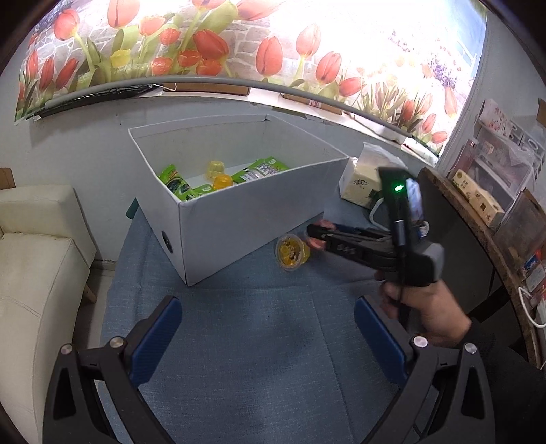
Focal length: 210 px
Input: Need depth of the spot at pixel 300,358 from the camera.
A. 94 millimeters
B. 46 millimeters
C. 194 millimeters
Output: C
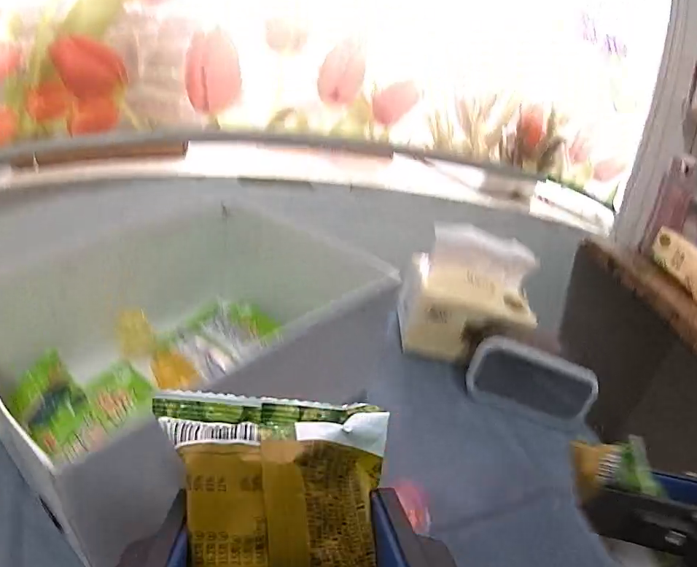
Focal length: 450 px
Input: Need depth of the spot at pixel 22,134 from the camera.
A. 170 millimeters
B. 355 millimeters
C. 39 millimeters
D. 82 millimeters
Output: B
